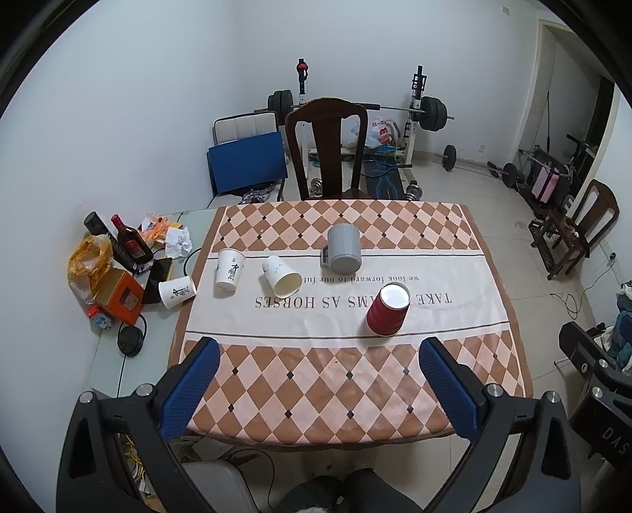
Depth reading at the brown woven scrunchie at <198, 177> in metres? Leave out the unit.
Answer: no brown woven scrunchie in view
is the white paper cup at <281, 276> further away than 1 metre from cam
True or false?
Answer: false
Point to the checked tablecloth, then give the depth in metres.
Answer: <316, 379>, 0.453 metres
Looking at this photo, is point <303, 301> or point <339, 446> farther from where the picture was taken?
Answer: point <303, 301>
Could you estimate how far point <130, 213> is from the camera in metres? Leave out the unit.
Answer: 0.645
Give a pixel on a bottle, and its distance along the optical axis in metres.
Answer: <130, 245>, 0.586 metres
